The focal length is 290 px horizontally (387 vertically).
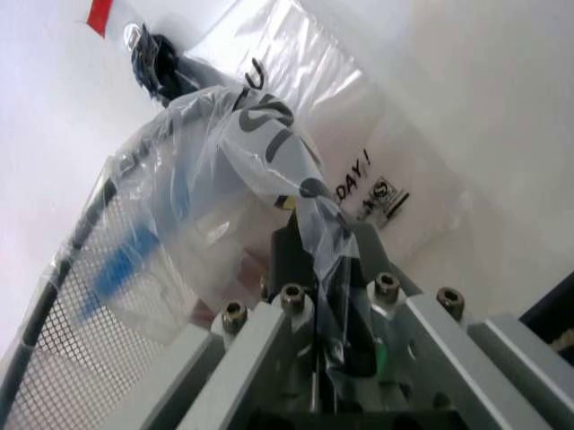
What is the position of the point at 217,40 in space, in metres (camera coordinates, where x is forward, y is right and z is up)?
(0.345, -0.080, 0.158)

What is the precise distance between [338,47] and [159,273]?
0.261 meters

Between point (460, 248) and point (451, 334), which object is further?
point (460, 248)

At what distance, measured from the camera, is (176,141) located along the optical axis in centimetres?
16.2

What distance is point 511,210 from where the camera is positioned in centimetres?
36.7

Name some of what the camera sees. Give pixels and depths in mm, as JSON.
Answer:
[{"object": "bag", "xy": [206, 178], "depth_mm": 154}]

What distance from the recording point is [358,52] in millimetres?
336

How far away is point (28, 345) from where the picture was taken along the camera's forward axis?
0.176 meters

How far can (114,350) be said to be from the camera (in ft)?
0.638

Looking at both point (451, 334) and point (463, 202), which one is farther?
point (463, 202)

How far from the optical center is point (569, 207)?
1.169 feet

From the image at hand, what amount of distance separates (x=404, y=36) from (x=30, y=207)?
23.35 inches

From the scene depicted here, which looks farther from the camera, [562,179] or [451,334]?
[562,179]

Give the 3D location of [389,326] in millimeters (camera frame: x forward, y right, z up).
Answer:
(85, 31, -24)

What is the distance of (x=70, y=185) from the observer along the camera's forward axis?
1.485ft

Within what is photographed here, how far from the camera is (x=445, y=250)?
395 millimetres

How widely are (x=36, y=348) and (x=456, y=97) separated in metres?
0.424

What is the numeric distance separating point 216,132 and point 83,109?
1.217 feet
